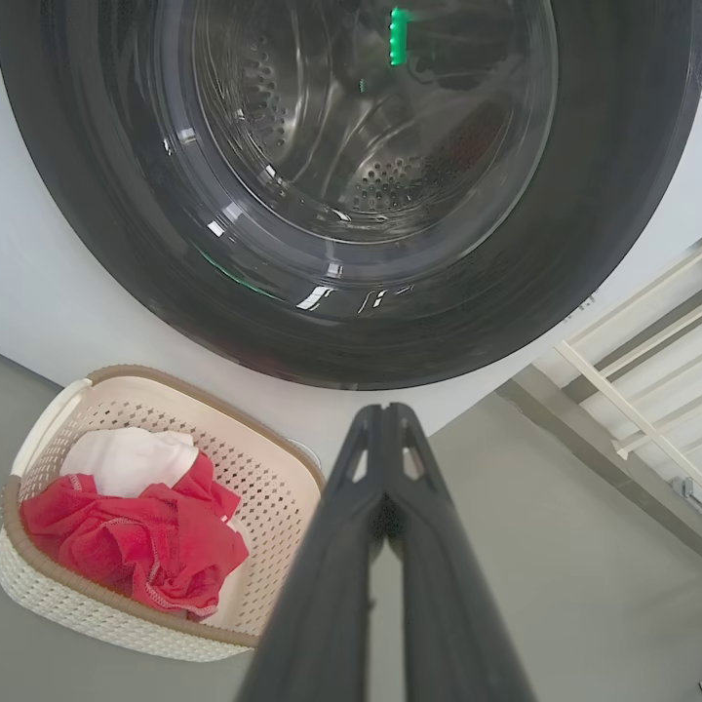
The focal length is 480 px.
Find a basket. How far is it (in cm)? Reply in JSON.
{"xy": [130, 396], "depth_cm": 49.1}
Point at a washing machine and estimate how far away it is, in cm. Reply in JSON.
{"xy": [293, 201], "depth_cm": 45.3}
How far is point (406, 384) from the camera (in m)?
0.47
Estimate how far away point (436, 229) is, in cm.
43.3
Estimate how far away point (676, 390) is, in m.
1.64
